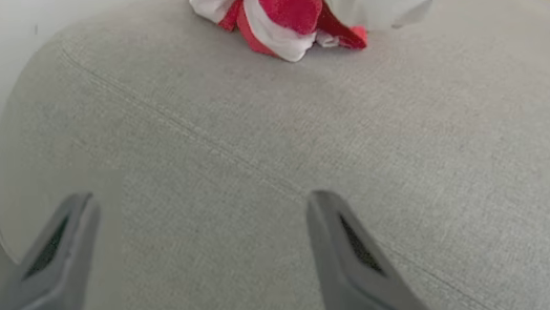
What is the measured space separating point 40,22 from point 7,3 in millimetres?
56

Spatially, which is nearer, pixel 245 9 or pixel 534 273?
pixel 534 273

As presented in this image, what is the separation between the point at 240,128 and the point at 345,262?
284mm

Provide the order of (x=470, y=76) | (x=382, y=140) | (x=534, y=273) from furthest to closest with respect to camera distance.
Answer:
(x=470, y=76) → (x=382, y=140) → (x=534, y=273)

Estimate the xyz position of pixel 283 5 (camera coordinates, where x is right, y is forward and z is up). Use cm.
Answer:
(0.6, 39.9, 11.4)

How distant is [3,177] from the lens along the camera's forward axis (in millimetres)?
433

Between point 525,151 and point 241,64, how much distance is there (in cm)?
22.9

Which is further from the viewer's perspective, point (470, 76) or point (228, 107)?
point (470, 76)

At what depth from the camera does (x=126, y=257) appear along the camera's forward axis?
38.6cm

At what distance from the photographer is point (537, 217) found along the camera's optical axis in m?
0.374

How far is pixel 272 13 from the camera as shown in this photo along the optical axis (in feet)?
1.320

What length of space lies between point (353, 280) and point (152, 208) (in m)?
0.299

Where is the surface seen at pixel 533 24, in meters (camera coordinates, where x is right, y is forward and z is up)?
(0.339, 0.742, 0.173)

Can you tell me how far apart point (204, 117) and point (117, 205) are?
0.094 metres

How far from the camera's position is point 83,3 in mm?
603

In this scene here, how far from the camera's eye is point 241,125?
368 millimetres

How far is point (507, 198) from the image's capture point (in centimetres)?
37.7

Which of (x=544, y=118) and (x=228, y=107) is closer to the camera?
(x=228, y=107)

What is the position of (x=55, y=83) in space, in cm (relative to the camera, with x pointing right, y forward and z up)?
(-17.6, 39.2, 5.8)

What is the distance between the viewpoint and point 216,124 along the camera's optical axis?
1.201 ft

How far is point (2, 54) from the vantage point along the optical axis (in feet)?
1.727

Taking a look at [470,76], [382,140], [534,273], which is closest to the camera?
[534,273]

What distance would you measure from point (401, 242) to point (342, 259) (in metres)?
0.259
